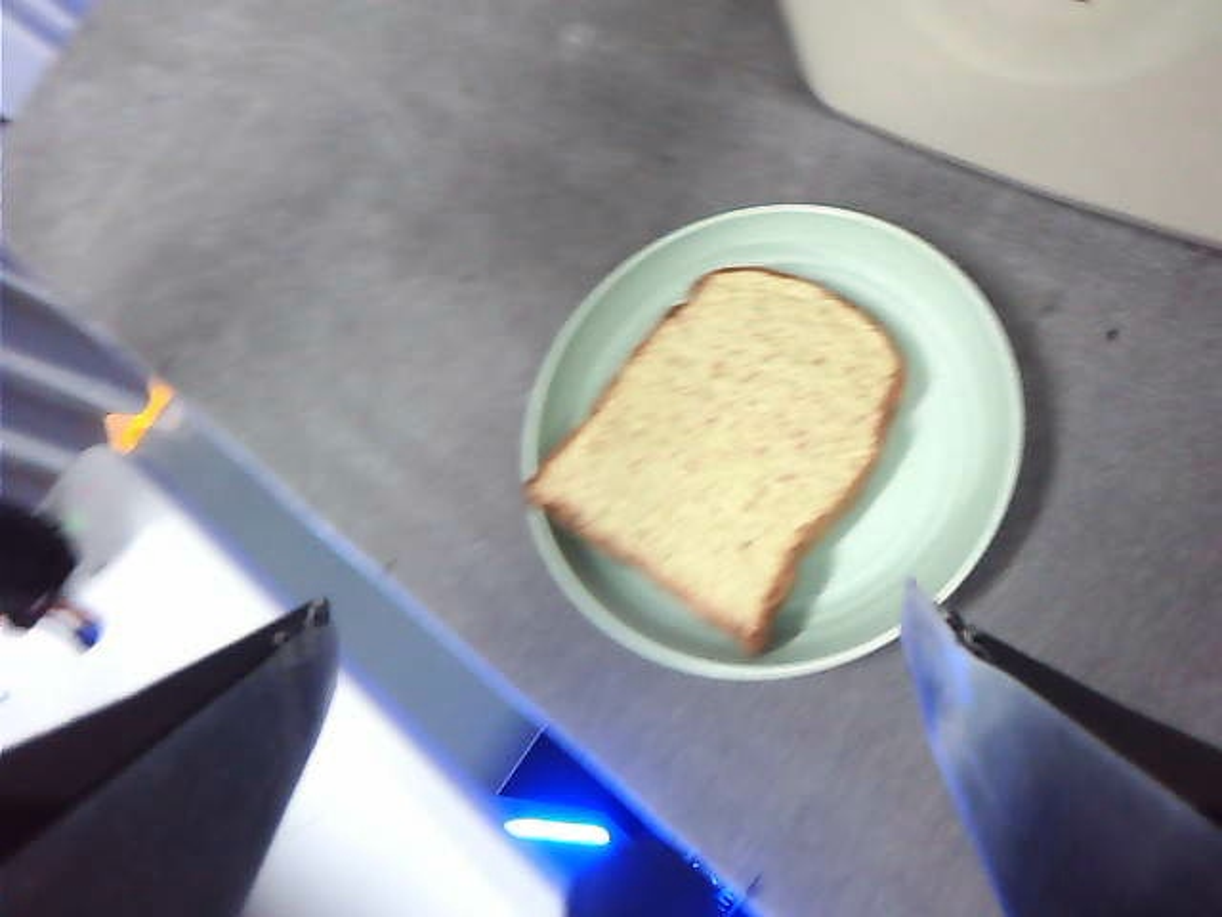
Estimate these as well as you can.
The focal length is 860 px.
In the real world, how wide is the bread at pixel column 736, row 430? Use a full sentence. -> Edge to edge, the bread at pixel column 736, row 430 spans 10.9 cm.
